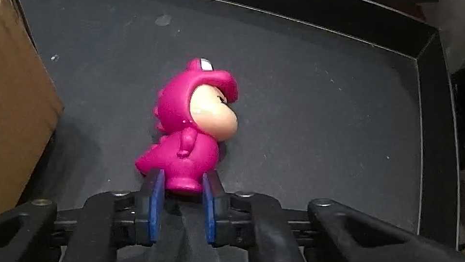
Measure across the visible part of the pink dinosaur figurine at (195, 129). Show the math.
Physical size ≈ 3.0 cm
Edge pixels: (156, 106), (217, 142)
Size in the image = √((217 - 156)² + (142 - 106)²) = 71 px
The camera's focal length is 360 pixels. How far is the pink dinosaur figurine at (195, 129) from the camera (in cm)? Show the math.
Distance = focal length · physical size / size in the image = 360 · 3.0 / 71 = 15.2 cm
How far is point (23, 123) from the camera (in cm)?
14.5
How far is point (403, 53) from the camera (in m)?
0.241
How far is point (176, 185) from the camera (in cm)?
13.6
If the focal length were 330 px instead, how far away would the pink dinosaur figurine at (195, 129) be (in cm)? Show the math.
Distance = focal length · physical size / size in the image = 330 · 3.0 / 71 = 13.9 cm
